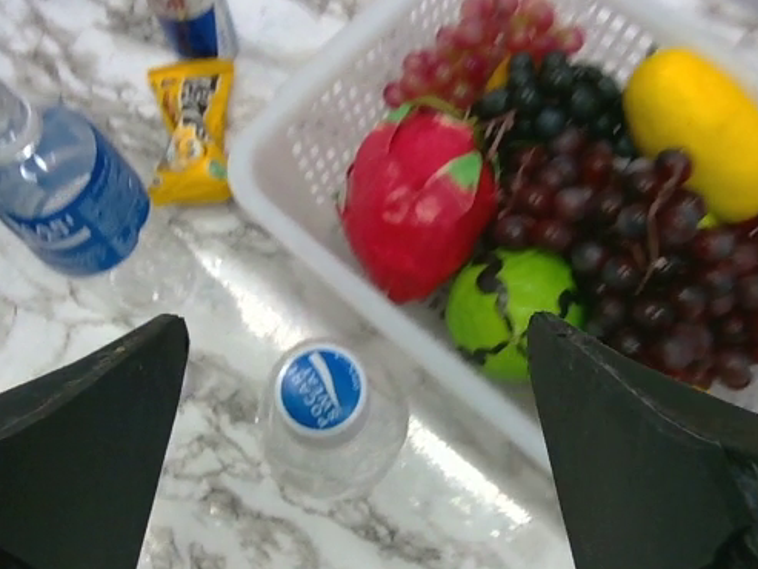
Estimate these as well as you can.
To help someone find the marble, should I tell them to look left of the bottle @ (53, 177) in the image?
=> no
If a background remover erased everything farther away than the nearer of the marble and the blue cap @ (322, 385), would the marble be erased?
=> yes
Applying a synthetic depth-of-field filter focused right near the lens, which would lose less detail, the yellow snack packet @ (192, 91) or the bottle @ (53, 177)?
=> the bottle
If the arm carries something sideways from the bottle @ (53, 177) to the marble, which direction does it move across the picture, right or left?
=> right
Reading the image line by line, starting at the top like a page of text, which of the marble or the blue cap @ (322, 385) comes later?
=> the marble
